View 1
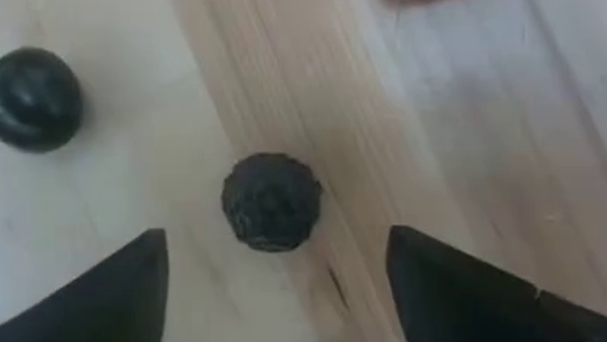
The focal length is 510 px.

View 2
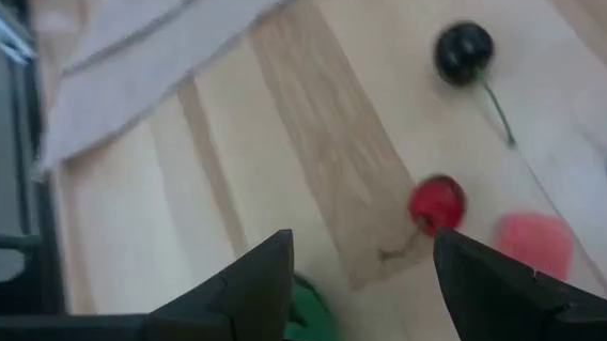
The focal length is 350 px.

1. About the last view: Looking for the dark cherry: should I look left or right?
Right.
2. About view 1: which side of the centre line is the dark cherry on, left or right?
Left.
